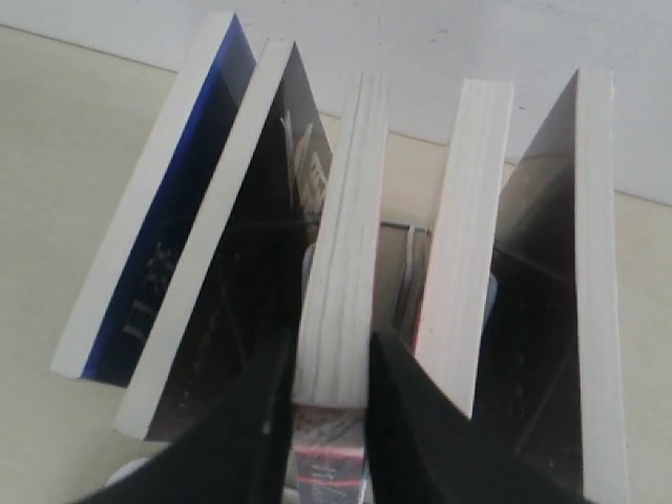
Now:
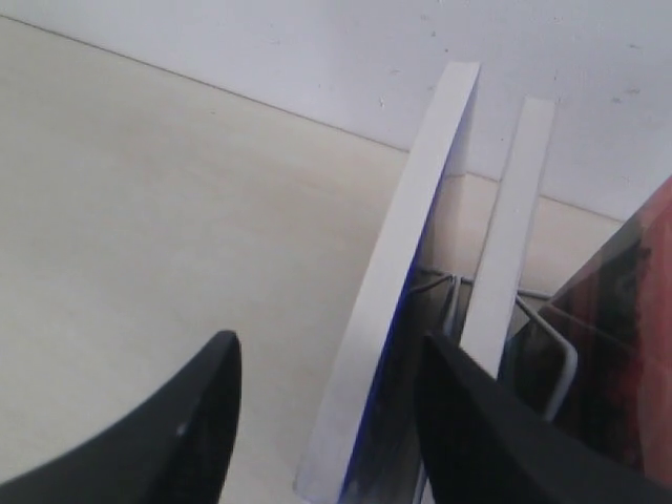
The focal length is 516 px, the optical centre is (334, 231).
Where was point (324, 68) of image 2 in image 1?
[183, 20]
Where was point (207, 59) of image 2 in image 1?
[75, 17]
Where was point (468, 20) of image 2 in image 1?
out of view
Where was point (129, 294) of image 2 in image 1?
[16, 255]
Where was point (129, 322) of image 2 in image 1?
[18, 281]
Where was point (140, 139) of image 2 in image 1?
[18, 103]
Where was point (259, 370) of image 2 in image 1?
hidden
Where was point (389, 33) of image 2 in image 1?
out of view
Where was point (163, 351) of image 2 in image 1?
[52, 304]
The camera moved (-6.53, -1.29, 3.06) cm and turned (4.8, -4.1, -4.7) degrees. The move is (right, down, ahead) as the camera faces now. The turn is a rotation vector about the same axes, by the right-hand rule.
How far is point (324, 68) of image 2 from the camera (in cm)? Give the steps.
Match in image 1: (183, 20)
Lens distortion: small
Corrected for the turn = (183, 20) rotated by (-4.8, 4.1, 4.7) degrees = (241, 62)
Disparity in x = 241 - 324 = -83 px
Pixels from centre = 241 - 334 = -93 px
Depth = (focal length * move right - pixels from centre * move ahead) / disparity = (516 * (-6.53) - (-93) * 3.06) / (-83) = (-3369.48 - (-284.58)) / (-83) = -3084.9 / (-83) = 37.2 cm
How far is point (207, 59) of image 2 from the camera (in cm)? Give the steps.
Match in image 1: (75, 17)
Lens distortion: small
Corrected for the turn = (75, 17) rotated by (-4.8, 4.1, 4.7) degrees = (142, 54)
Disparity in x = 142 - 207 = -65 px
Pixels from centre = 142 - 334 = -192 px
Depth = (focal length * move right - pixels from centre * move ahead) / disparity = (516 * (-6.53) - (-192) * 3.06) / (-65) = (-3369.48 - (-587.52)) / (-65) = -2781.96 / (-65) = 42.8 cm
